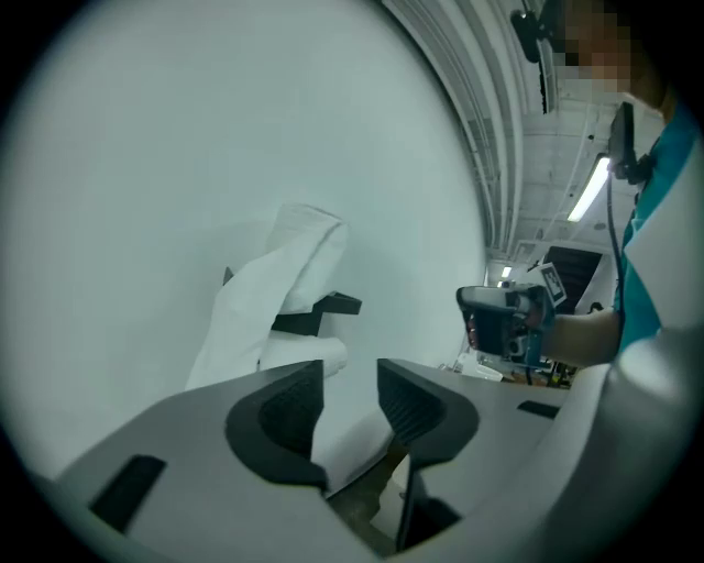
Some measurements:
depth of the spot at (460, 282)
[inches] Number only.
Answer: 46.4
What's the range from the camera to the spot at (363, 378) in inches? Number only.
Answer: 16.7
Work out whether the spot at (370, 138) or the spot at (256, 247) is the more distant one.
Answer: spot at (370, 138)
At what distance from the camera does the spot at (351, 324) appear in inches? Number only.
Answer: 14.0
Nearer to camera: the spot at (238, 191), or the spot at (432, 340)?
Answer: spot at (238, 191)
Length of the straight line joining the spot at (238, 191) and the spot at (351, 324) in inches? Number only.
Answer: 12.3
